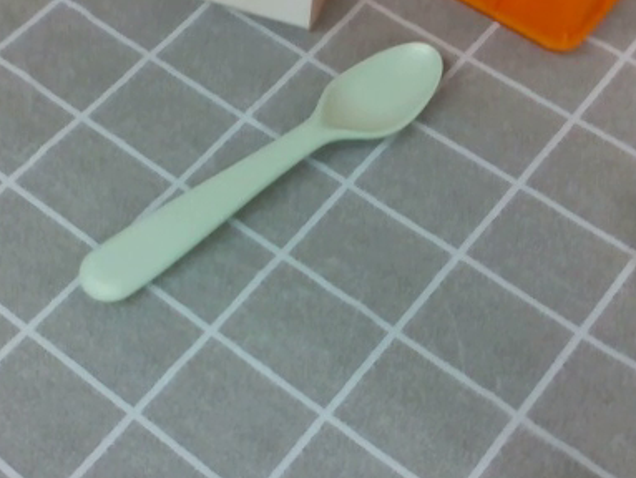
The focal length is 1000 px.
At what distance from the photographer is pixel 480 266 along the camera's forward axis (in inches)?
14.47

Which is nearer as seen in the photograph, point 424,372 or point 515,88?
point 424,372

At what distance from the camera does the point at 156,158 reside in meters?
0.381

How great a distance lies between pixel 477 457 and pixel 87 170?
17.5cm

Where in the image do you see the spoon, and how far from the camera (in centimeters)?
(261, 175), 36.7 centimeters

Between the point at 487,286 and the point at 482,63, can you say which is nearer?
the point at 487,286

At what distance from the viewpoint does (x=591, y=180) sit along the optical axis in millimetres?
393

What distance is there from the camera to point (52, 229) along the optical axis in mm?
360

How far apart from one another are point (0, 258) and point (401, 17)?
0.193 meters

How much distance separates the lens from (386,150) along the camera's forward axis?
39.2 centimetres

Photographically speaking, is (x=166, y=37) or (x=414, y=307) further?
(x=166, y=37)

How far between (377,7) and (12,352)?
0.689 ft

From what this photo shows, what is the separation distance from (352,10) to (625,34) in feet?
0.365

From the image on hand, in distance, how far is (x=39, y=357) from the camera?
0.333 meters

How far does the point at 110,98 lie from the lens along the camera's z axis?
394 millimetres

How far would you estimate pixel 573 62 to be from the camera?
424 mm

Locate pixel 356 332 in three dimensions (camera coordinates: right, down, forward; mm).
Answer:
(13, 32, 349)

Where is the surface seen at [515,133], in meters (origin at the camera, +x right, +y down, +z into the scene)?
(0.076, -0.040, 0.402)
